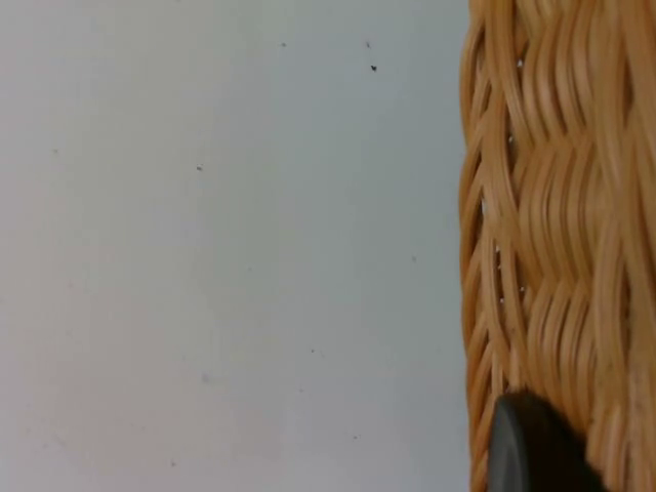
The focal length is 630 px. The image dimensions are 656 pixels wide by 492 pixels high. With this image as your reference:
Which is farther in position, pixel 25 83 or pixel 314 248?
pixel 314 248

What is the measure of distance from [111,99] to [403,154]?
0.423 ft

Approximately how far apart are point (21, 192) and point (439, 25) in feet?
0.652

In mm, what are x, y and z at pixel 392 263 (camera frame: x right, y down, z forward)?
(28, 3, 288)

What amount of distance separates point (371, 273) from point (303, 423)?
0.072 metres

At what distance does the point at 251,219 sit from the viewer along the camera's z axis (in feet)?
0.847

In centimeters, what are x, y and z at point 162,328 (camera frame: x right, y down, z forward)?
(-6.5, 2.7, 24.2)

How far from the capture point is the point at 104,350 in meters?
0.232

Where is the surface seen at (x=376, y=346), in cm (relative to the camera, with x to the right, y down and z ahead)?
(2.0, 4.1, 28.4)

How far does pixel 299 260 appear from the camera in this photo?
10.52 inches

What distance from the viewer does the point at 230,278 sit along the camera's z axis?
25.4 cm

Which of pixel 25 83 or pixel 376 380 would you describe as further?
pixel 376 380

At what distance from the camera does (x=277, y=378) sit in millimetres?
262

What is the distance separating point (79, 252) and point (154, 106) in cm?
6.2

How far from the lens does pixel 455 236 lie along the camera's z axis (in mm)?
303

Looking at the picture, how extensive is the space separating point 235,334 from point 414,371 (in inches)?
3.51

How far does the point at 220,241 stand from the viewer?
252mm

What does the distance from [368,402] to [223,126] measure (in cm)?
13.5

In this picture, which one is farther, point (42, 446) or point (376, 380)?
point (376, 380)

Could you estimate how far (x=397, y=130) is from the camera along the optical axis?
29.1 centimetres

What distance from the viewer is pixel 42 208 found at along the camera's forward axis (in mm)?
224
